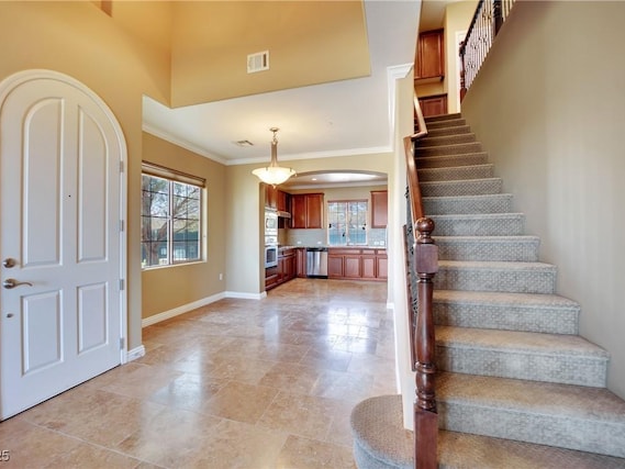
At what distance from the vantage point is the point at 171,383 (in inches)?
95.0

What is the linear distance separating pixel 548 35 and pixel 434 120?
2.39 meters

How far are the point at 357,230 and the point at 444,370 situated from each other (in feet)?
22.1

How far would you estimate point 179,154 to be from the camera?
447cm

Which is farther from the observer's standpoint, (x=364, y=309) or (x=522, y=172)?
(x=364, y=309)

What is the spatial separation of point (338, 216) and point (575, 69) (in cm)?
672

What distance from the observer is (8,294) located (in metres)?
1.87

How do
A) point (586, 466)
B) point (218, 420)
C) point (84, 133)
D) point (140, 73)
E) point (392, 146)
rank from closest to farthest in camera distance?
point (586, 466), point (218, 420), point (84, 133), point (140, 73), point (392, 146)

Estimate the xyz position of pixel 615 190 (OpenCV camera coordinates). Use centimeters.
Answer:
(150, -22, 149)

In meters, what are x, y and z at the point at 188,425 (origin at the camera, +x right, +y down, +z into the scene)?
(-0.84, 1.29, 1.89)

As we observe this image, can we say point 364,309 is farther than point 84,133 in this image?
Yes

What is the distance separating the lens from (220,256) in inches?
220

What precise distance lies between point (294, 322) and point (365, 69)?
10.8 feet

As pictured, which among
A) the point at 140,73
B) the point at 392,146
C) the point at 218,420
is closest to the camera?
the point at 218,420

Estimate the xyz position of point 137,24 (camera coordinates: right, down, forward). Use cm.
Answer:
(-181, -216, 286)

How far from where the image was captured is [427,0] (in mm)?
5060

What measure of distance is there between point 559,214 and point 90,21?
4033 millimetres

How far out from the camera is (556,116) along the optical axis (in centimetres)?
200

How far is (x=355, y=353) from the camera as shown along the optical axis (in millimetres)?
3145

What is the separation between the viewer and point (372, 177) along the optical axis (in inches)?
289

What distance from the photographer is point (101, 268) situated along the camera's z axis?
250 centimetres

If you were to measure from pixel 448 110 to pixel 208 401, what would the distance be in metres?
5.79

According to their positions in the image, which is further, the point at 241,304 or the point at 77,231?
the point at 241,304
